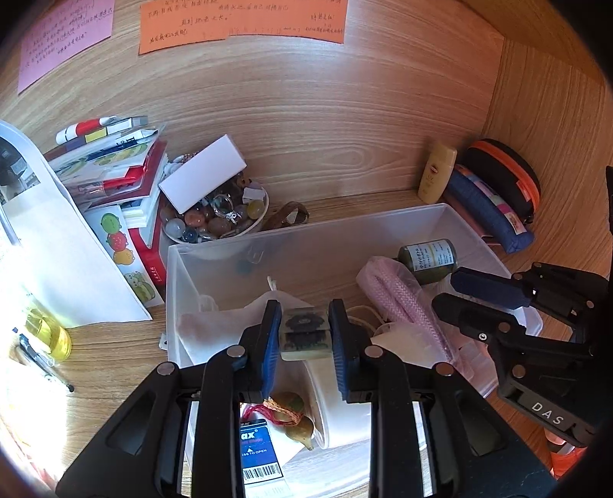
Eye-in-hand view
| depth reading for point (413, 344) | 10.1 centimetres |
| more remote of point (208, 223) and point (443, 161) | point (443, 161) |
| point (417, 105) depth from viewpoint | 25.7 centimetres |
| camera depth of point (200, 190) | 17.6 centimetres |
